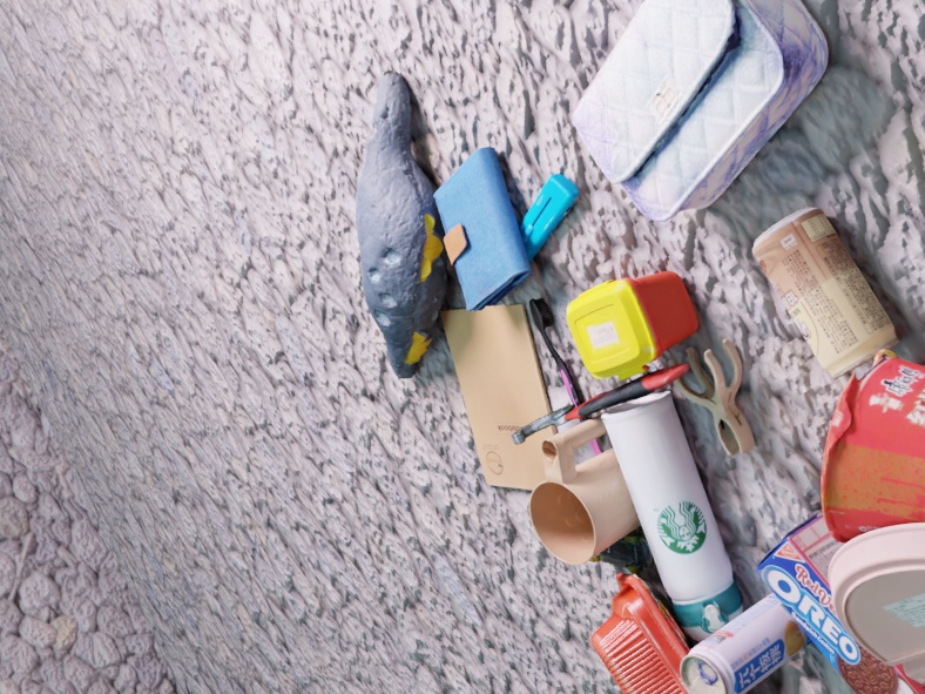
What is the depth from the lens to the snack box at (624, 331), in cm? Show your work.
Edges: (576, 347), (691, 298)
True span across the line of sight: about 10.6 cm
Span in the image = sqrt((691 - 576)^2 + (347 - 298)^2) = 125 px
Focal length: about 1080 px
Depth = focal length * true span / span in the image = 1080 * 10.6 / 125 = 91.6 cm
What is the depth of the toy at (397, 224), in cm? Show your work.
Edges: (381, 76), (414, 373)
True span across the line of sight: about 31.8 cm
Span in the image = sqrt((414 - 381)^2 + (373 - 76)^2) = 299 px
Depth = focal length * true span / span in the image = 1080 * 31.8 / 299 = 114.9 cm
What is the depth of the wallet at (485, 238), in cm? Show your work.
Edges: (460, 166), (503, 297)
True span across the line of sight: about 13.5 cm
Span in the image = sqrt((503 - 460)^2 + (297 - 166)^2) = 138 px
Depth = focal length * true span / span in the image = 1080 * 13.5 / 138 = 105.7 cm
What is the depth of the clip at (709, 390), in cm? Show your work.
Edges: (724, 339), (740, 453)
True span across the line of sight: about 9.6 cm
Span in the image = sqrt((740 - 724)^2 + (453 - 339)^2) = 115 px
Depth = focal length * true span / span in the image = 1080 * 9.6 / 115 = 90.2 cm
